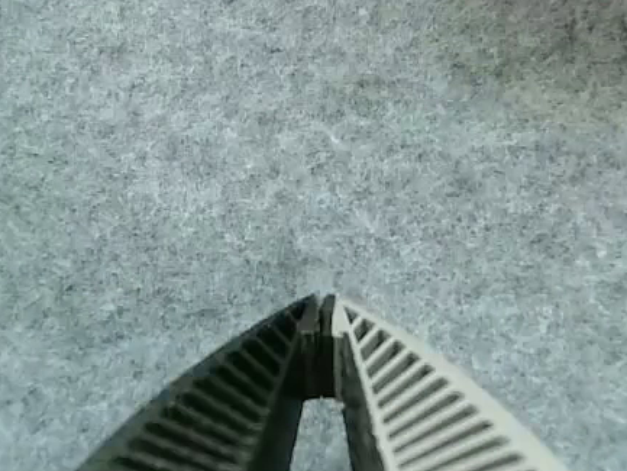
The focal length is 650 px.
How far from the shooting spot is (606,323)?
0.131m

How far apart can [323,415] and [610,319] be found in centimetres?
6.2

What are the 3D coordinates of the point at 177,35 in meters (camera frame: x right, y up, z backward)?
(-0.033, 0.048, -0.159)

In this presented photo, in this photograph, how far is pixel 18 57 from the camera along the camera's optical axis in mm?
166

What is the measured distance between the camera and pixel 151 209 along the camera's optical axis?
15.3 cm

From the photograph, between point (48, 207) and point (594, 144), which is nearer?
point (594, 144)

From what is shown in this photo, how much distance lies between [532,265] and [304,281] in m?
0.049

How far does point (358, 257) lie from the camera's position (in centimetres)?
14.2

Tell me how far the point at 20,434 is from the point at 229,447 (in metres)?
0.082

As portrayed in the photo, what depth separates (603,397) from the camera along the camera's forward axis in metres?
0.129

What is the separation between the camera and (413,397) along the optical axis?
0.095 m

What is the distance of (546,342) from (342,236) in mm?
48

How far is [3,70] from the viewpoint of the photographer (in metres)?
0.166

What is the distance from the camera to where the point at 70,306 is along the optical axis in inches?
5.99

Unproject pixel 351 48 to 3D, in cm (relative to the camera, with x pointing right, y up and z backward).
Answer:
(0.9, 4.3, -15.0)

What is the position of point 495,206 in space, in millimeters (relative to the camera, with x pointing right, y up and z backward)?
(39, 6, -138)

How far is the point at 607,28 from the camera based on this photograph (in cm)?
14.0

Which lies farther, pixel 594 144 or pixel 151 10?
pixel 151 10

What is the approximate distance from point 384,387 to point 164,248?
0.071 metres

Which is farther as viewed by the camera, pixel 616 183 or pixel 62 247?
pixel 62 247

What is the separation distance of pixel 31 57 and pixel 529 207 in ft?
0.410
